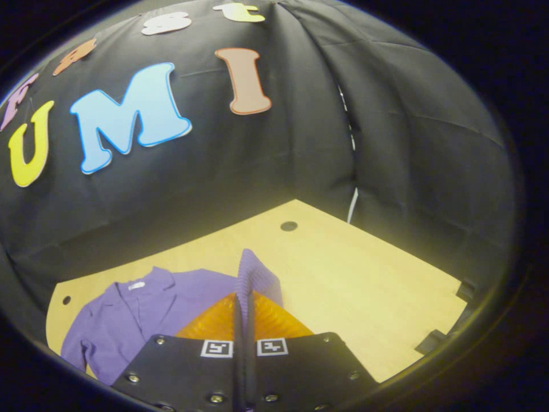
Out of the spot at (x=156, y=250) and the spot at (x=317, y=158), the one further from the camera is the spot at (x=317, y=158).
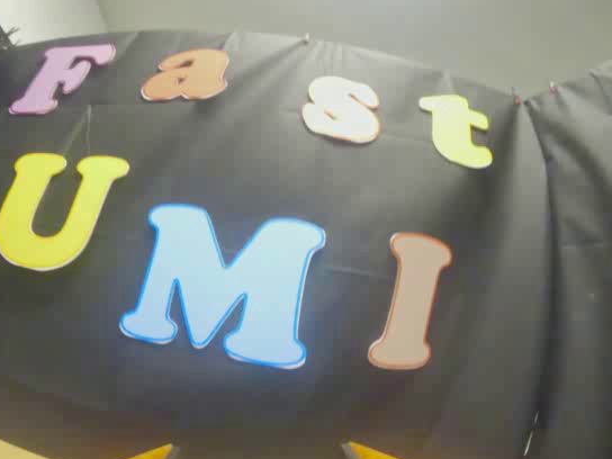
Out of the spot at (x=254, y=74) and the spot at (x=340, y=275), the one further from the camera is the spot at (x=254, y=74).
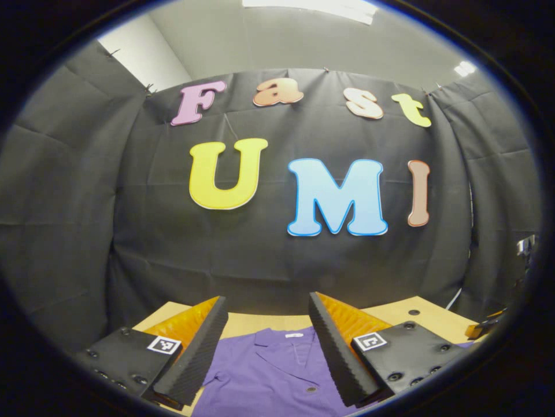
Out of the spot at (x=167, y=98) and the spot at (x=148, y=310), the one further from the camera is the spot at (x=167, y=98).
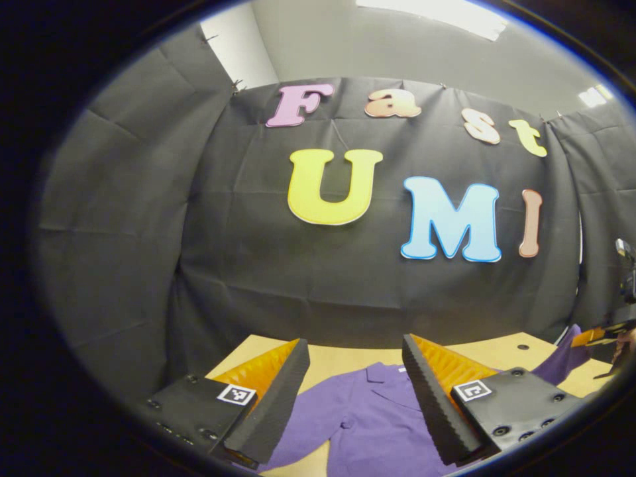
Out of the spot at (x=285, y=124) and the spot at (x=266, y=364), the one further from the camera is the spot at (x=285, y=124).
